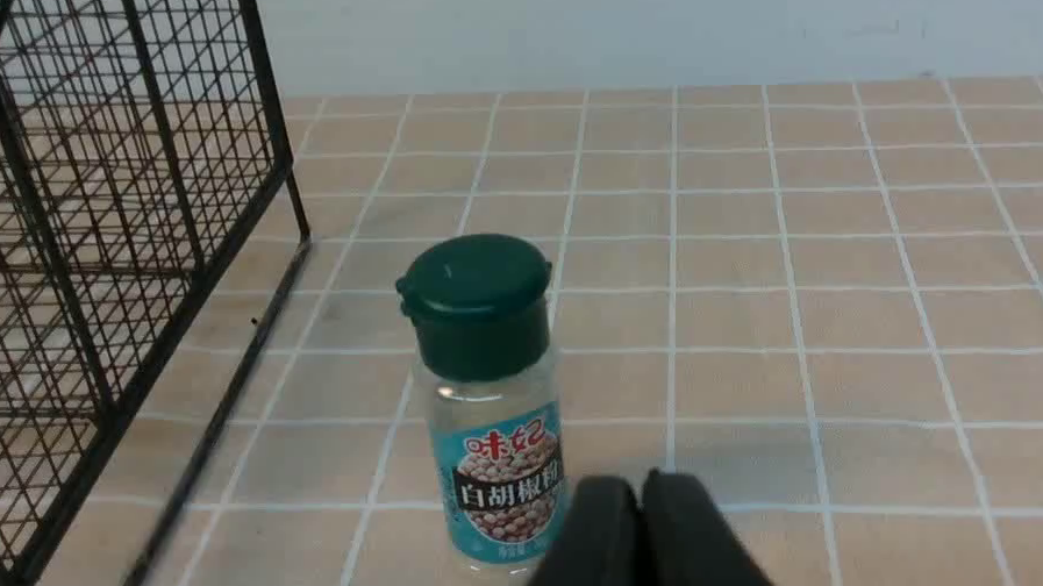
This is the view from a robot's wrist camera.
Q1. What would you say the width of the seasoning bottle is? Use a full sentence.
A1. The real-world width of the seasoning bottle is close to 3.6 centimetres.

Q2. depth from camera for the seasoning bottle
Use a full sentence.
A2. The depth of the seasoning bottle is 28.4 centimetres.

